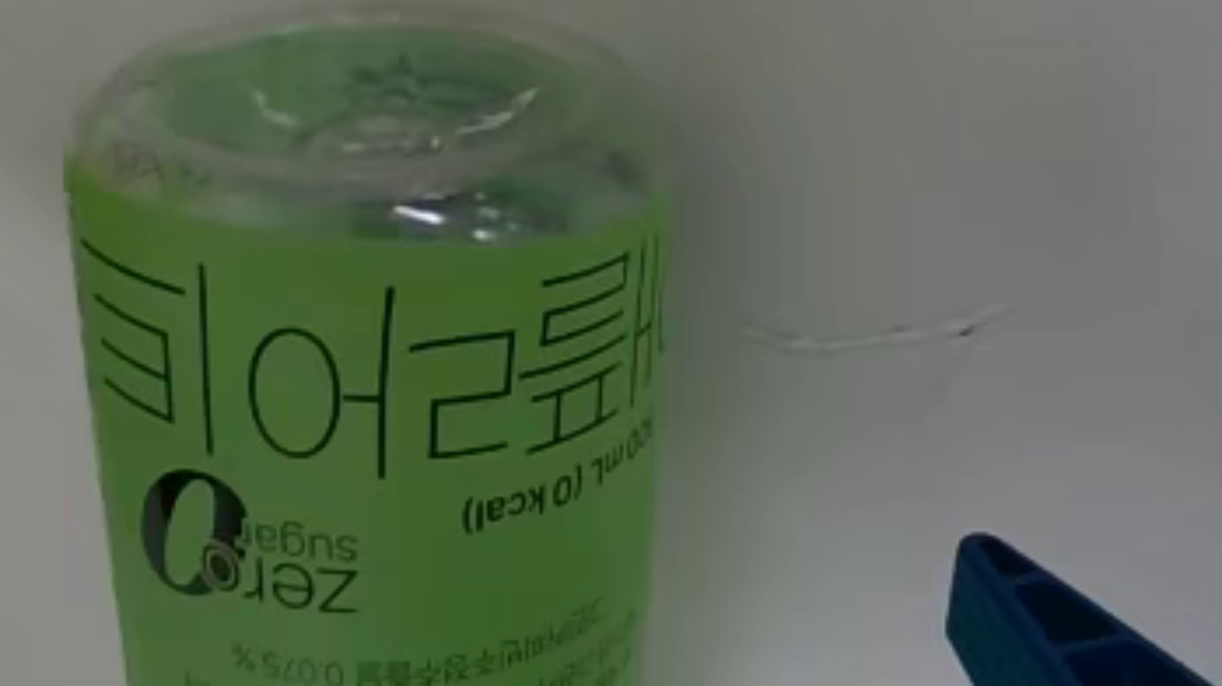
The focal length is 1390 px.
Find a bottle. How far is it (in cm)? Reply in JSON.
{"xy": [369, 649], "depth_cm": 13.4}
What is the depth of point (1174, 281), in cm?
14.4
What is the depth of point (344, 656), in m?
0.13
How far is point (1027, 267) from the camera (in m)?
0.15
